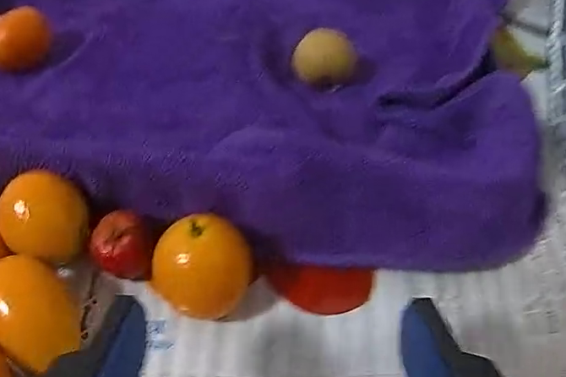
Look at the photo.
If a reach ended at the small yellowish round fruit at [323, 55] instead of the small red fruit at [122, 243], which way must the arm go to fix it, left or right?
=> Left.
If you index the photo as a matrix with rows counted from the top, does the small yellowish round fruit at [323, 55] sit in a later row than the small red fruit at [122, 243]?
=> No.
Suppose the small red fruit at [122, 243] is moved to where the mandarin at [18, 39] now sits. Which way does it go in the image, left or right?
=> Left.
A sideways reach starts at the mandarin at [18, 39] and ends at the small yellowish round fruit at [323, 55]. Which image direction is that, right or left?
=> Right.
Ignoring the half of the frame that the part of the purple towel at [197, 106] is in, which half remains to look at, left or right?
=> Right.
